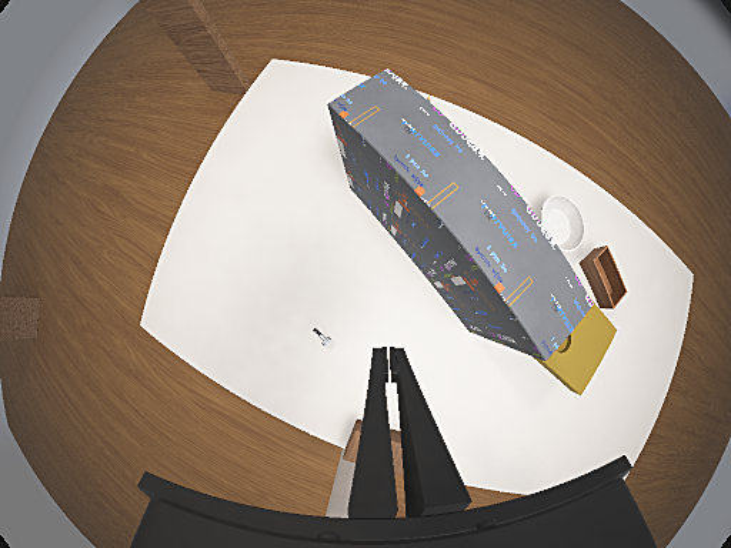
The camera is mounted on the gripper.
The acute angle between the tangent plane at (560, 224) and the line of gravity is 89°.
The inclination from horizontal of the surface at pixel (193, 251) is 0°.
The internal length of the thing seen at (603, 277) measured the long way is 0.08 m.
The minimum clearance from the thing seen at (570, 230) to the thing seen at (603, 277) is 0.03 m.
